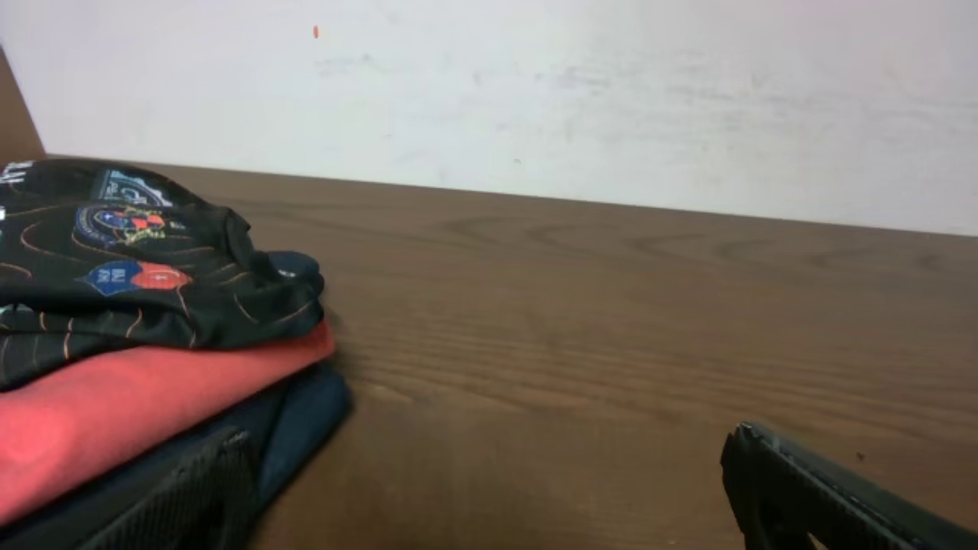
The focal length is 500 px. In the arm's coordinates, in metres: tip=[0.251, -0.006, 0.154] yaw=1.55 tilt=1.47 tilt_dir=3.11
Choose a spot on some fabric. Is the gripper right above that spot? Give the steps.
Fabric: pixel (127, 397)
Going straight down, the gripper lands: below the picture
Error right in the picture ~ -0.130 m
Error up in the picture ~ 0.070 m
Picture right, in the arm's axes = (cos(yaw), sin(yaw)) = (cos(1.55), sin(1.55)) = (0.021, 1.000)
Picture up, in the arm's axes = (-sin(yaw), cos(yaw)) = (-1.000, 0.021)
Move = error right * picture right + error up * picture up = -0.130 * (0.021, 1.000) + 0.070 * (-1.000, 0.021) = (-0.073, -0.129) m
Goal = tip + move = (0.251, -0.006) + (-0.073, -0.129) = (0.178, -0.135) m
Distance to move = sqrt((-0.073)**2 + (-0.129)**2) = 0.148 m
Lined up (within 0.02 m)? 0.148 >= 0.02, so no
